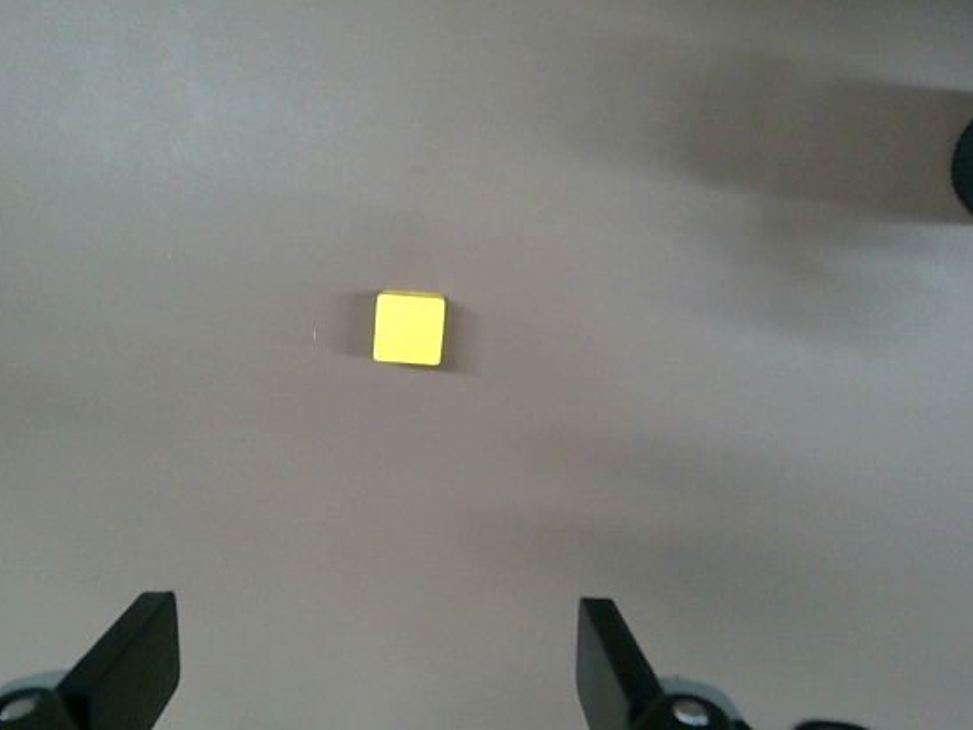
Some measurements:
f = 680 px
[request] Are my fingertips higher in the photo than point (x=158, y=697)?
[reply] Yes.
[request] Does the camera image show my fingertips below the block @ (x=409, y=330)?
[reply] Yes.
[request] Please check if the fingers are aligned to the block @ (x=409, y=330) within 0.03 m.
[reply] No.
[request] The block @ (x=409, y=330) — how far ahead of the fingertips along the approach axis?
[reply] 34.0 cm.
